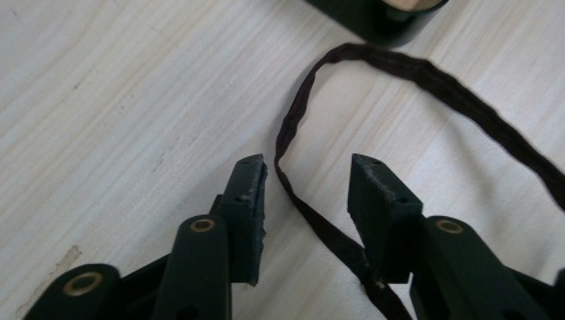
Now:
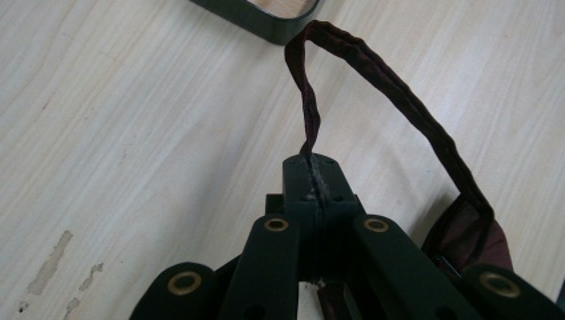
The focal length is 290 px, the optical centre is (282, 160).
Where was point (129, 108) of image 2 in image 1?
[177, 102]
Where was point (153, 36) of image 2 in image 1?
[220, 16]
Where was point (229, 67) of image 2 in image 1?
[309, 66]
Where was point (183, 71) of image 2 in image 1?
[249, 63]
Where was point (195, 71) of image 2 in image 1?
[264, 65]
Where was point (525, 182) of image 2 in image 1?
out of view
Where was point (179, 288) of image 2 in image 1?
on the gripper
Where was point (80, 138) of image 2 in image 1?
[111, 130]
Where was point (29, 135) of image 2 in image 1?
[53, 118]
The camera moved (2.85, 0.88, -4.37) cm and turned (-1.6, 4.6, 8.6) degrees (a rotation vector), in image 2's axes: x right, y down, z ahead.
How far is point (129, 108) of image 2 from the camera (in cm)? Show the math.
In image 1: (177, 102)
Lens distortion: small
Without the rotation = (177, 102) rotated by (1.6, -4.6, -8.6) degrees = (141, 110)
Parallax in x = 141 - 129 = 12 px
Pixels from centre = 141 - 282 = -141 px
Depth = (focal length * move right - pixels from centre * move ahead) / parallax = (290 * 2.85 - (-141) * (-4.37)) / 12 = (826.5 - 616.17) / 12 = 210.33 / 12 = 17.5 cm
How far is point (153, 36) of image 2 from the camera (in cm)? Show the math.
In image 1: (220, 16)
Lens distortion: small
Without the rotation = (220, 16) rotated by (1.6, -4.6, -8.6) degrees = (172, 15)
Parallax in y = 15 - 36 = -21 px
Pixels from centre = 15 - 160 = -145 px
Depth = (focal length * move down - pixels from centre * move ahead) / parallax = (290 * 0.88 - (-145) * (-4.37)) / (-21) = (255.2 - 633.65) / (-21) = -378.45 / (-21) = 18.0 cm
